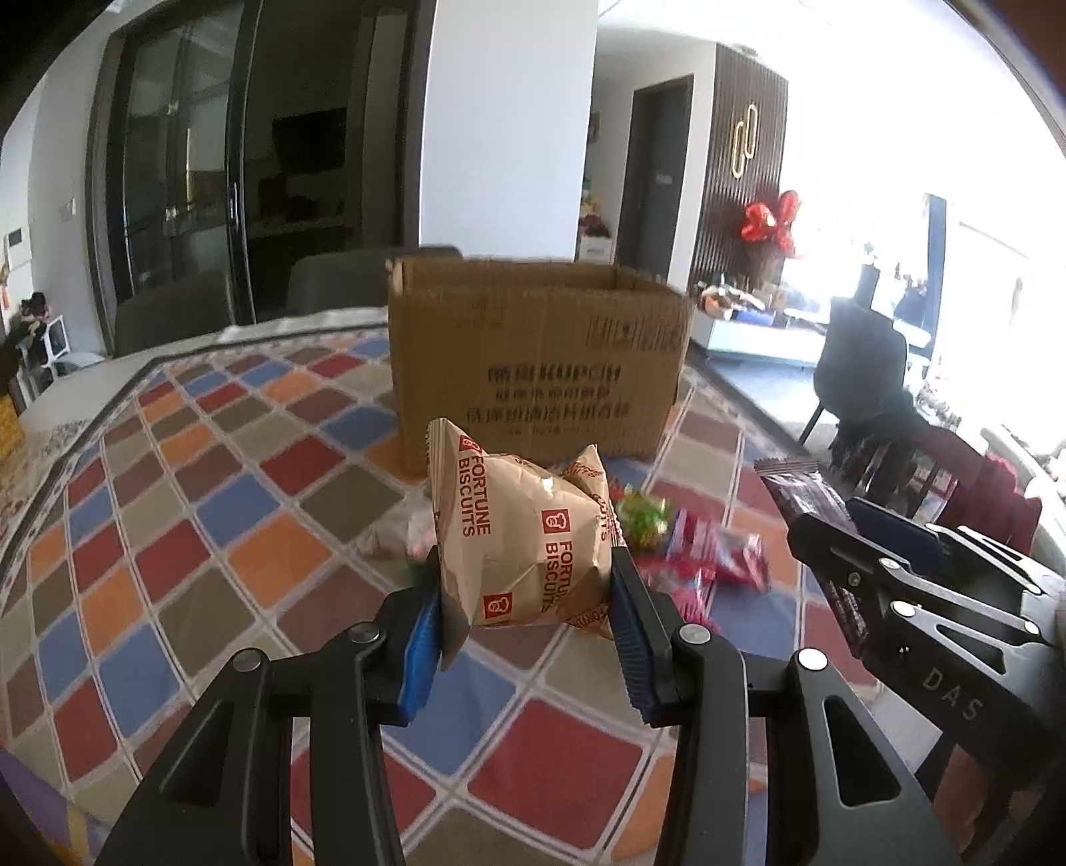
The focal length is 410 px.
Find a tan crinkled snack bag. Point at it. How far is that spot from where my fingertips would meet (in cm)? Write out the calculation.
Where the fingertips would meet: pixel (527, 560), depth ~ 13.1 cm
Tan crinkled snack bag: pixel (527, 539), depth ~ 9.8 cm
Ahead = object depth - fingertip depth = 9.8 - 13.1 = -3.3 cm
Right of the fingertips ~ 0.0 cm
Down from the fingertips ~ -1.4 cm
Distance = sqrt(ahead**2 + right**2 + down**2) = sqrt((-3.3)**2 + 0.0**2 + (-1.4)**2) = 3.6 cm
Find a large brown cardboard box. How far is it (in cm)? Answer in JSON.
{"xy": [545, 359], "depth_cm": 28.9}
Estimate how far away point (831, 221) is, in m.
2.18
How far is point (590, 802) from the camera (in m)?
0.14
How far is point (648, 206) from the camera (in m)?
2.91
